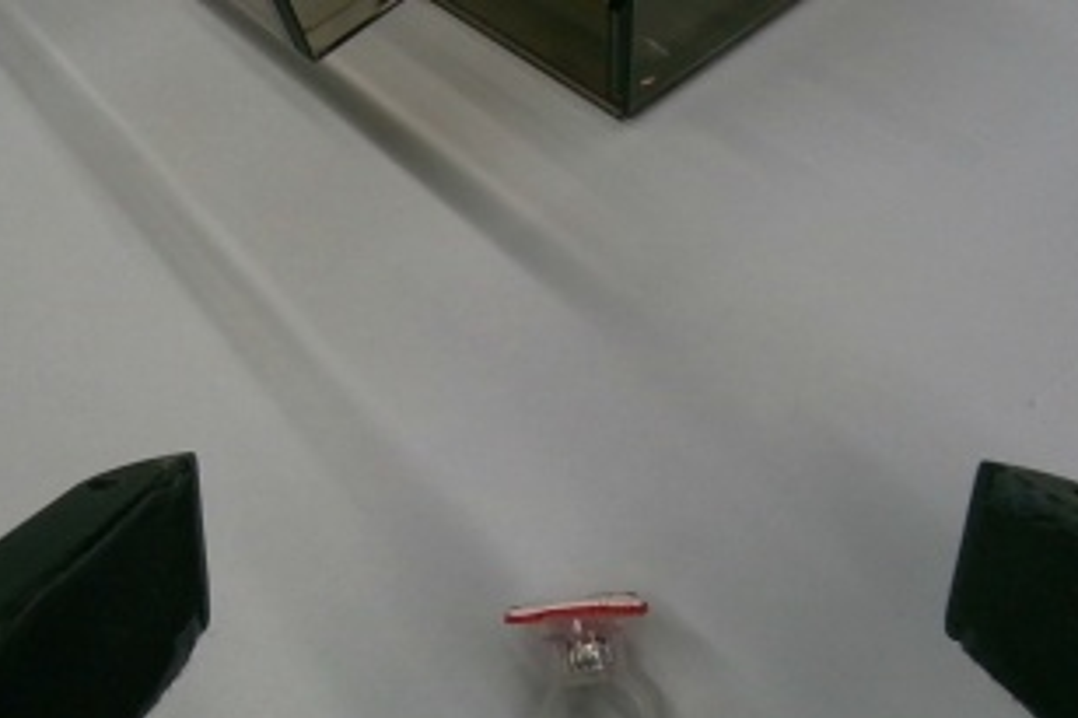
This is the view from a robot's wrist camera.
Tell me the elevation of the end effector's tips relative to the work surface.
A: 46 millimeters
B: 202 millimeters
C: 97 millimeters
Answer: A
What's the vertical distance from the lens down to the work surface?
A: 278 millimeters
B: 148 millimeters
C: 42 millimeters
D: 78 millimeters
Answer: B
